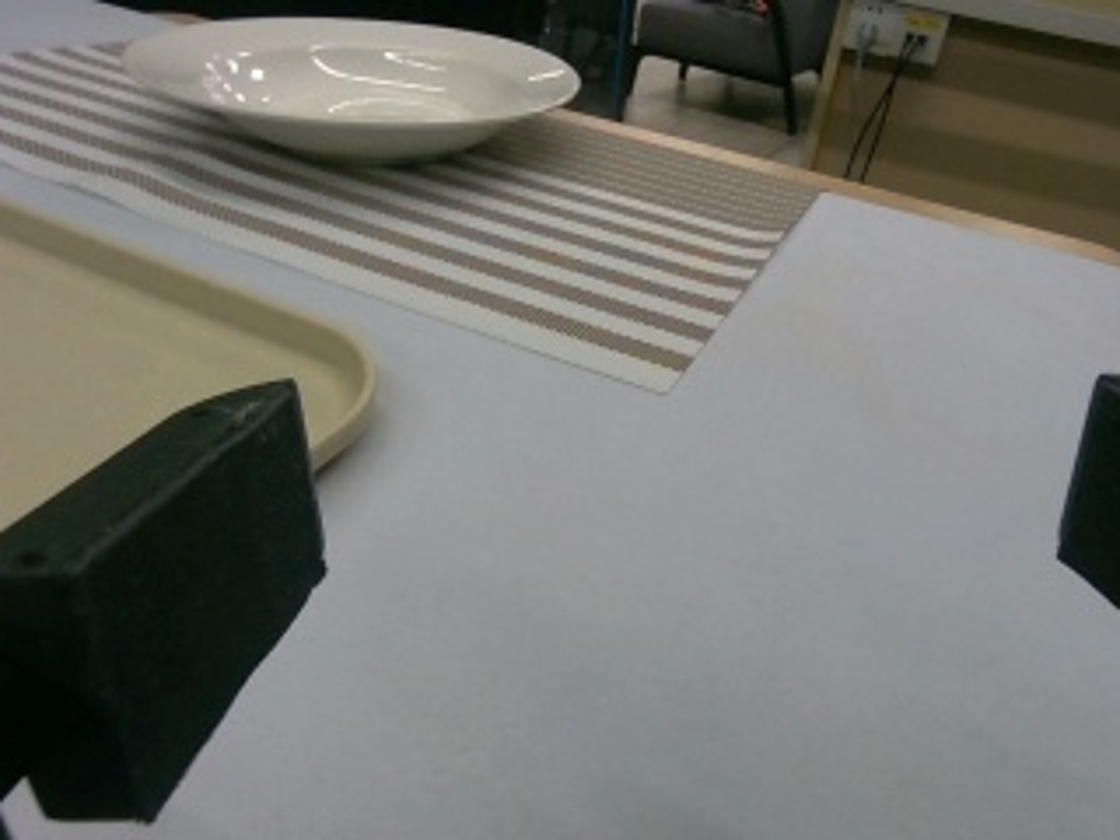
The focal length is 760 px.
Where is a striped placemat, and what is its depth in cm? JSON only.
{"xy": [579, 239], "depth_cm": 32.3}
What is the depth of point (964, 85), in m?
1.368
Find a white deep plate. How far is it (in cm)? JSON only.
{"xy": [372, 92], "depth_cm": 43.1}
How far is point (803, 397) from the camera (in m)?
0.244
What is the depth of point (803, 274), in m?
0.321
